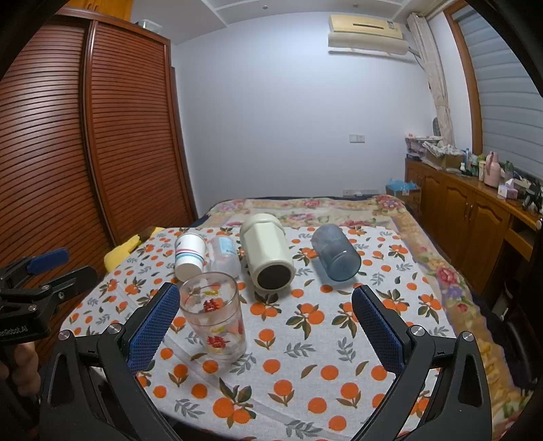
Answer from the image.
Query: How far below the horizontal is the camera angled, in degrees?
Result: 23 degrees
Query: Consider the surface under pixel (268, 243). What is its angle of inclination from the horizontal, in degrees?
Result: 9 degrees
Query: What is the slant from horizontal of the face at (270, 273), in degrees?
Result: 86 degrees
